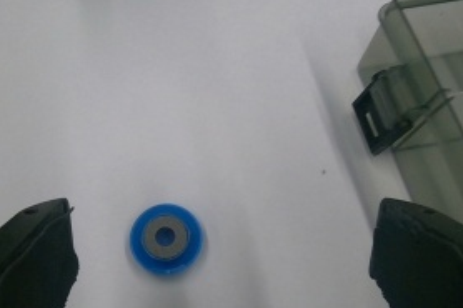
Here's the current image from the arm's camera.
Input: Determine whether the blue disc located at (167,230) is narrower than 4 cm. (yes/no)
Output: yes
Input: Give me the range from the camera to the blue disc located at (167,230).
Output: 148 mm
